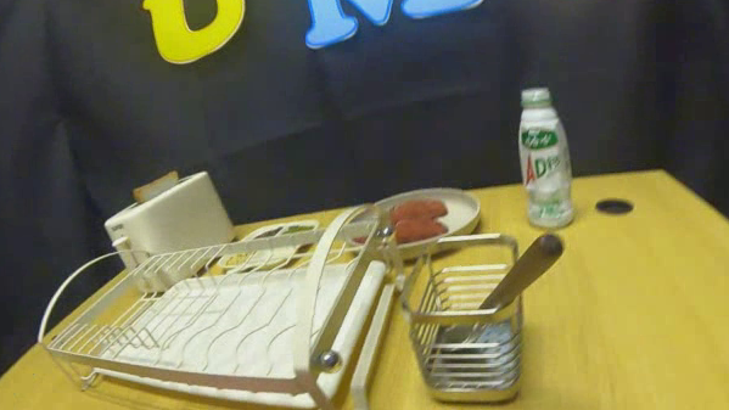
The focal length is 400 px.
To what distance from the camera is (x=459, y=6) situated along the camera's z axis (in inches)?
23.20

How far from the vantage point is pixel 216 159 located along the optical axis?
0.842m

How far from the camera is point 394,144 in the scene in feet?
2.344

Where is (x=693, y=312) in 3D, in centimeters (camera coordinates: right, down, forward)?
(26.2, 8.8, 22.8)

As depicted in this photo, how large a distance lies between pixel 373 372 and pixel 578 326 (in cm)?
17.1

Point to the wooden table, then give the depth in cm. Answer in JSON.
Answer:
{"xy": [695, 381], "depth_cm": 16.5}

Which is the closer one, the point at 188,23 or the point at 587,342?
the point at 587,342

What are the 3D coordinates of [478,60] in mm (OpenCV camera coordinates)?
(181, -287, 614)

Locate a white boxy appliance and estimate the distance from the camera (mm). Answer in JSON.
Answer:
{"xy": [170, 218], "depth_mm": 598}

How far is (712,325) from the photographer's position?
0.670 ft

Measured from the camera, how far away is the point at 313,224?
2.293ft

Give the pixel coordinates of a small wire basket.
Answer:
(466, 336)

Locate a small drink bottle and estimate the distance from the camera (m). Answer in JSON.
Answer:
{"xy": [545, 159], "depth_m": 0.426}

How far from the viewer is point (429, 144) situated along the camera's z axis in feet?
2.277

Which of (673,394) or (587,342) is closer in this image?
(673,394)

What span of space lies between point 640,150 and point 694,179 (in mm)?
144

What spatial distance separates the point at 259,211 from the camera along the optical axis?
0.856 metres

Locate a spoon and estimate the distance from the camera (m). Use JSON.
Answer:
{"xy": [522, 271], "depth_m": 0.167}

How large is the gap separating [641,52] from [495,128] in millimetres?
319

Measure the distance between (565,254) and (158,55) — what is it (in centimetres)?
94.4

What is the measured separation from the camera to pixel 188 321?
17.45 inches

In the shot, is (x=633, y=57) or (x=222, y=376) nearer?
(x=222, y=376)

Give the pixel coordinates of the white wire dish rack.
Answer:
[222, 319]
